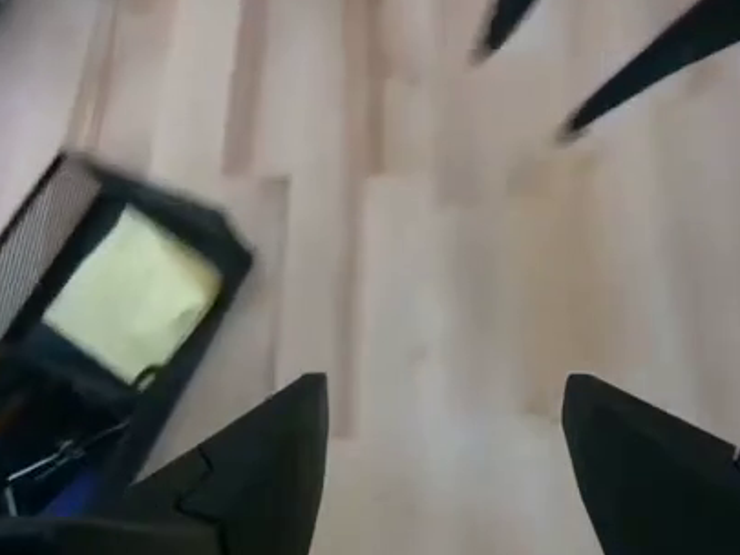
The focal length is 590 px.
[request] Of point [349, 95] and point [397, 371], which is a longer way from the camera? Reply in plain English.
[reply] I'd go with point [349, 95].
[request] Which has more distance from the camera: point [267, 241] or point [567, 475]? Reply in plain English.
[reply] It's point [267, 241].
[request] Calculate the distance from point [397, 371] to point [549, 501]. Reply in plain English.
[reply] Somewhere around 0.100 m.
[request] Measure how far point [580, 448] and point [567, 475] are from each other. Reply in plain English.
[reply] About 0.217 m apart.
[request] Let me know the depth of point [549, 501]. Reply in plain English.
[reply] About 0.287 m.
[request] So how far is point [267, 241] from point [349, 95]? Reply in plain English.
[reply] 0.112 m
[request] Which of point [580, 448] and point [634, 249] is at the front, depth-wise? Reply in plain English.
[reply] Point [580, 448], it seems.
